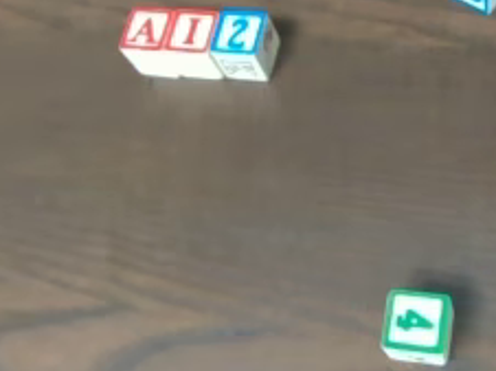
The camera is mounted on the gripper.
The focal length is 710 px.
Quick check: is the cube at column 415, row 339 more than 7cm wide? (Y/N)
N.
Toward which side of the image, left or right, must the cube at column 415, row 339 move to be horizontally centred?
Left.
